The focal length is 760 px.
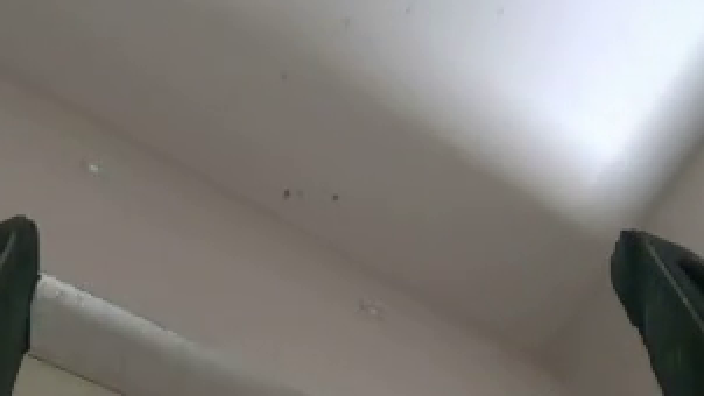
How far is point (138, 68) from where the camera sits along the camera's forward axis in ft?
0.88

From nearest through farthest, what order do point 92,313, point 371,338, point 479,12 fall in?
point 92,313, point 371,338, point 479,12

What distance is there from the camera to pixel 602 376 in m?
0.30

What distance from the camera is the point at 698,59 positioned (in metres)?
0.34

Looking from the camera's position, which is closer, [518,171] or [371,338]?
[371,338]

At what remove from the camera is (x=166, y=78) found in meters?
0.27

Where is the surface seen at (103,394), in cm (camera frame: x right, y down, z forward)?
(-5.2, 4.1, 15.3)

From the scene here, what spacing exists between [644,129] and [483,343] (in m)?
0.12

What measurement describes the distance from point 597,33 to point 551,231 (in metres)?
0.08

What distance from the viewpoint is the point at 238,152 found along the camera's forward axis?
0.945ft

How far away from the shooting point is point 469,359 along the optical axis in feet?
0.90

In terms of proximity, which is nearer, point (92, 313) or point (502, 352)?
point (92, 313)

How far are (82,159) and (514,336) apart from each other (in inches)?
7.97

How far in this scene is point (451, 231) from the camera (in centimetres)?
32.2

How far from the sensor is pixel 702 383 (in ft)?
0.33

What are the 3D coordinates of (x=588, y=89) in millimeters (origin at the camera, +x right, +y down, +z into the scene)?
(95, -43, 325)

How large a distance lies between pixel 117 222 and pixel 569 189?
0.680 feet

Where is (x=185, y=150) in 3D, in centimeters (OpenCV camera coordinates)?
(-6.2, -1.8, 28.2)

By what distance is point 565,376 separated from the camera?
12.55 inches

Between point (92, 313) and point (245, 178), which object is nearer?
point (92, 313)

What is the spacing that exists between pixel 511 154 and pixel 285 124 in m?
0.10

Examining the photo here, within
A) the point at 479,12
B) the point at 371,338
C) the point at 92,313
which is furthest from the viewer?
the point at 479,12

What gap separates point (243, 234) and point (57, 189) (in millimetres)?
75
